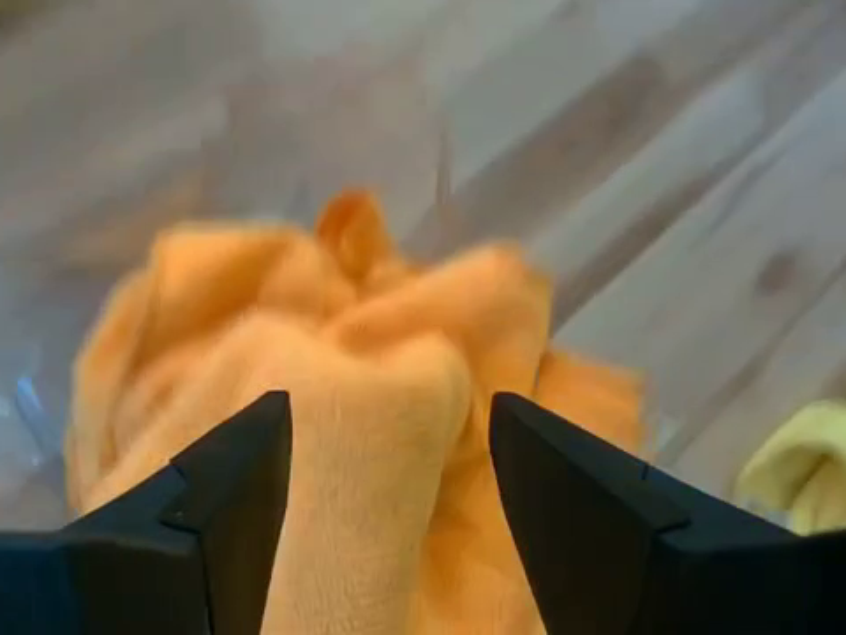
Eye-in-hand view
Aligning the TCP with the cloth near (825, 470) requires a shift to the right.
Projected onto the approach axis, the distance from the fingertips to the cloth near (825, 470) comes to 15.9 centimeters.
